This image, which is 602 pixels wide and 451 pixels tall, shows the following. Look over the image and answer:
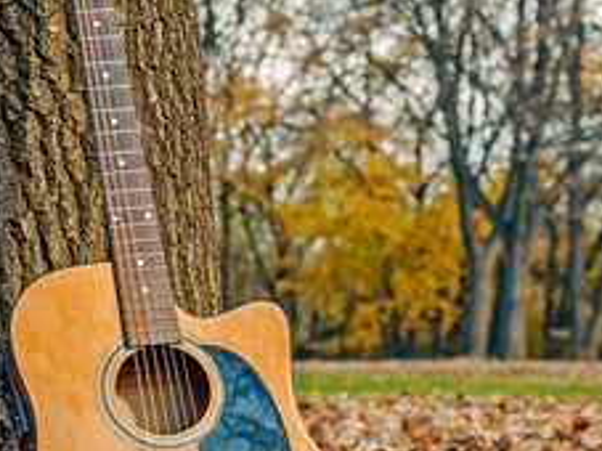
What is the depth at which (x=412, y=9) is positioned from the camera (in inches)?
920

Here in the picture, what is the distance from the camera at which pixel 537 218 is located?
2439 cm

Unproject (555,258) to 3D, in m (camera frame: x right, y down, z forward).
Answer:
(5.05, 0.65, 32.44)

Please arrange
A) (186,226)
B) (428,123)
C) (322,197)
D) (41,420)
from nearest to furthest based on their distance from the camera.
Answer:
(41,420) → (186,226) → (428,123) → (322,197)

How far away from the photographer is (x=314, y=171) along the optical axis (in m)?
30.3

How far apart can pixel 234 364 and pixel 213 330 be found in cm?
9

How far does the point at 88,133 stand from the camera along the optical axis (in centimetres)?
404

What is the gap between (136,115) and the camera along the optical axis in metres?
4.07

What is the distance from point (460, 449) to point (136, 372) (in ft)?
13.3

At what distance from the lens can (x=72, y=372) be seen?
3.65m

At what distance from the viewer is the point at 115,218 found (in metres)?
3.82

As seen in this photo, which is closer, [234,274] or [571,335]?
[571,335]

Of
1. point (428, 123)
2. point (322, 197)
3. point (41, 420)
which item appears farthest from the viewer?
point (322, 197)

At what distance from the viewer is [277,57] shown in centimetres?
2779

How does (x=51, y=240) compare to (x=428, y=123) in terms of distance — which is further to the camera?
(x=428, y=123)

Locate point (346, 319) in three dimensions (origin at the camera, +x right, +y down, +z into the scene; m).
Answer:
(0.91, 1.91, 33.46)

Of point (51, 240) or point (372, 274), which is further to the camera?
point (372, 274)

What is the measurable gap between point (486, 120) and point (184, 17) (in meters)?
21.6

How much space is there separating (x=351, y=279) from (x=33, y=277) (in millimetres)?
28082

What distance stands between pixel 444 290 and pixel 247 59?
688cm

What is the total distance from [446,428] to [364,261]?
22.2 meters

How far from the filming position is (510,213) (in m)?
24.0

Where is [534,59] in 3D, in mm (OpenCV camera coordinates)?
(3230, -2304, 22768)
